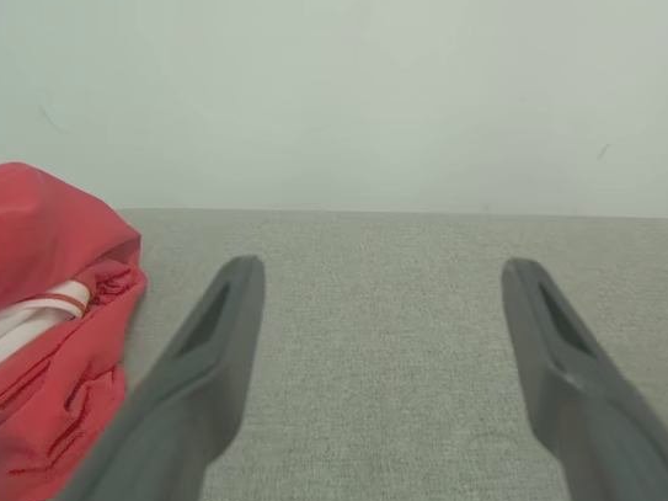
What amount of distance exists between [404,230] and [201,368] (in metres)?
0.367

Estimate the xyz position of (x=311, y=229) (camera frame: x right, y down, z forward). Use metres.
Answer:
(-0.015, -0.015, 0.441)

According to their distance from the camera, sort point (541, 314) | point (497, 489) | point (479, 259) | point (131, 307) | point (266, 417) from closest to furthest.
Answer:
point (541, 314), point (497, 489), point (266, 417), point (131, 307), point (479, 259)

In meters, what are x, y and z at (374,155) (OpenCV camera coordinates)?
(0.044, -0.101, 0.635)

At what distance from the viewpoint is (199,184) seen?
65.3 cm

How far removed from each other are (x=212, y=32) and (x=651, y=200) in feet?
1.651

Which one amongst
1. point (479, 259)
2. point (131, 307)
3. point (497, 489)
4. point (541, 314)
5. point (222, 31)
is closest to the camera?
point (541, 314)

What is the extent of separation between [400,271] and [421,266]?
16 mm

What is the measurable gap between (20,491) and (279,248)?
0.221m

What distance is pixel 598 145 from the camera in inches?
24.73

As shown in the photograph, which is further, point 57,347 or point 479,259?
point 479,259

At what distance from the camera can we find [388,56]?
0.590 m

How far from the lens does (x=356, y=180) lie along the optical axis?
2.127 ft

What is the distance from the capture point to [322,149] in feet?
2.075

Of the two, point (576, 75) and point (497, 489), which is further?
point (576, 75)

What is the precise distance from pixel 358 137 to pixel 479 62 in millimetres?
142

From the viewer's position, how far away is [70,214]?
323 millimetres

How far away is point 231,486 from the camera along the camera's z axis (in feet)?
0.787

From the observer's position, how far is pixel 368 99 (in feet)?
1.998

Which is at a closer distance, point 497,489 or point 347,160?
point 497,489

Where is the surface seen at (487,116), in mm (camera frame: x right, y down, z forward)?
(160, -139, 615)

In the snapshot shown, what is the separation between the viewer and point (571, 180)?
2.117 ft

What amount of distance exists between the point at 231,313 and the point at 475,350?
0.235m
